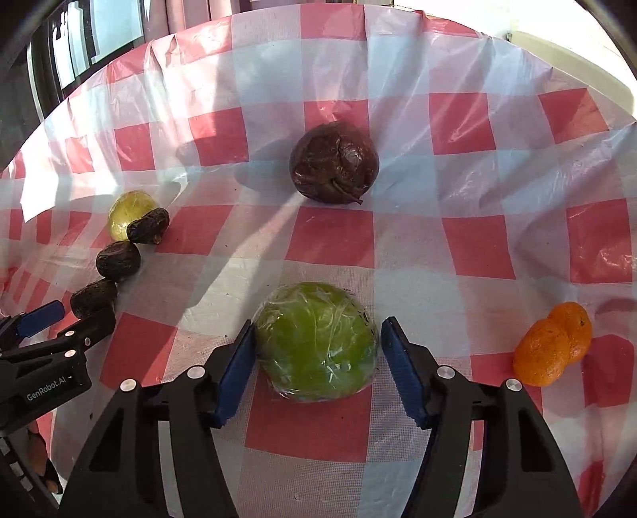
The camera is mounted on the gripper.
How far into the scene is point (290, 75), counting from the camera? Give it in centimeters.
Roughly 15.2 cm.

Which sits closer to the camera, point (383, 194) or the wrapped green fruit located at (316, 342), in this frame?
The wrapped green fruit located at (316, 342).

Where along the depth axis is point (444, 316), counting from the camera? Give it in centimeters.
Roughly 12.8 cm.

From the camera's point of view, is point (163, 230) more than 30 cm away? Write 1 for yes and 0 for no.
0

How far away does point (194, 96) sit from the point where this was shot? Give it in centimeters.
Roughly 16.1 cm.

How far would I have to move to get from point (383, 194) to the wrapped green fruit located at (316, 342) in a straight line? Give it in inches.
Roughly 5.7 in.

